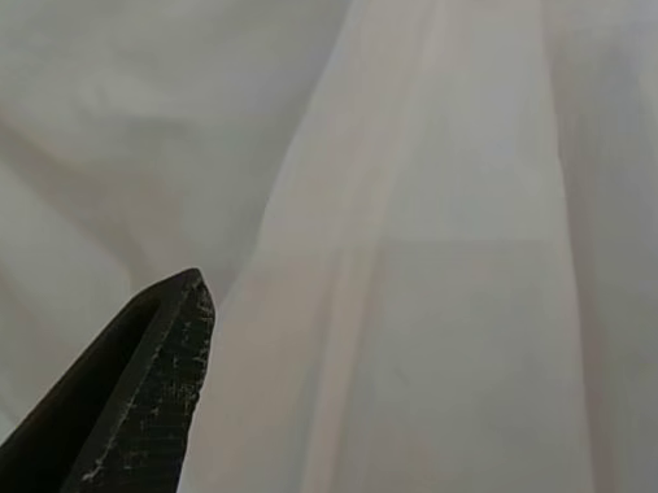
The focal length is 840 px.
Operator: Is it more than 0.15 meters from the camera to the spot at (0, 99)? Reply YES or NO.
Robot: YES.
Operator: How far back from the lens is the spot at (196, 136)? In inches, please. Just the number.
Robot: 9
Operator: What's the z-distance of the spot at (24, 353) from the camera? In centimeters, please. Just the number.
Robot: 25
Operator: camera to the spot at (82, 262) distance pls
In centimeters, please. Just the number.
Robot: 25
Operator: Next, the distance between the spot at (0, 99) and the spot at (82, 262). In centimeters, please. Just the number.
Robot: 5
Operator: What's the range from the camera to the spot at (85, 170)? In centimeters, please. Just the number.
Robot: 25
